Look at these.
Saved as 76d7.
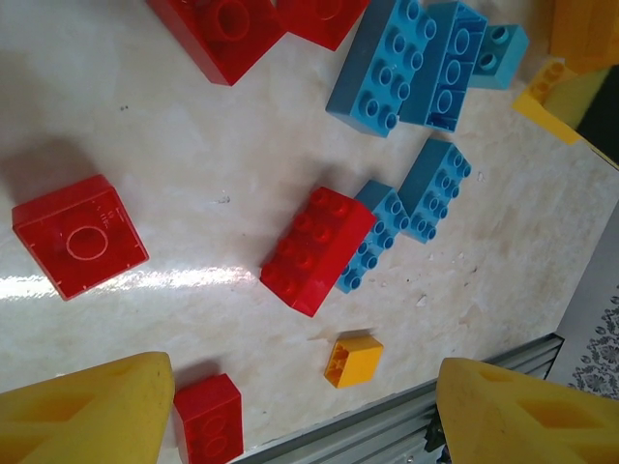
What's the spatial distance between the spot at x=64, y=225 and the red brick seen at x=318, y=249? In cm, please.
About 11.2 centimetres
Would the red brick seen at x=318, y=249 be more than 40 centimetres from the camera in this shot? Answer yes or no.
No
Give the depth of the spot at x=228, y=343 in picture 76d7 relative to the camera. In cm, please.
About 21.5 centimetres
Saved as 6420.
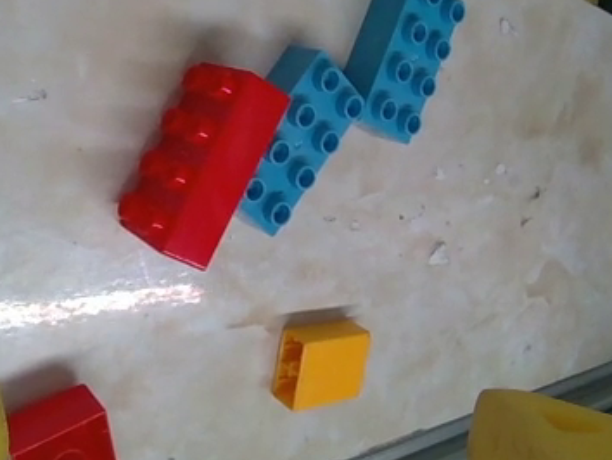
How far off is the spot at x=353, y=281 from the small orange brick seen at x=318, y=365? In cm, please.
About 4.3 centimetres
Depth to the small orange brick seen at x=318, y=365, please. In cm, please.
About 29.4 centimetres
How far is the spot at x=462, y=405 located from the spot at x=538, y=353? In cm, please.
About 7.1 centimetres
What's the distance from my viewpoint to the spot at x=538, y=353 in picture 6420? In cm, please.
About 44.3 centimetres
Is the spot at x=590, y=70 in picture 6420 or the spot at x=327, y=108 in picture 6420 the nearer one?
The spot at x=327, y=108 in picture 6420
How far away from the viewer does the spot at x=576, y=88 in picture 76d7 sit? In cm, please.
About 21.5 centimetres
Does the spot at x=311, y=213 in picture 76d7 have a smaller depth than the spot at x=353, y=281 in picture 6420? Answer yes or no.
Yes
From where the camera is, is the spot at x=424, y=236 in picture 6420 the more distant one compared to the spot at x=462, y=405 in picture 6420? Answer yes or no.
No
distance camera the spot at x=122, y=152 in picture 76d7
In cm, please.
About 14.8 centimetres
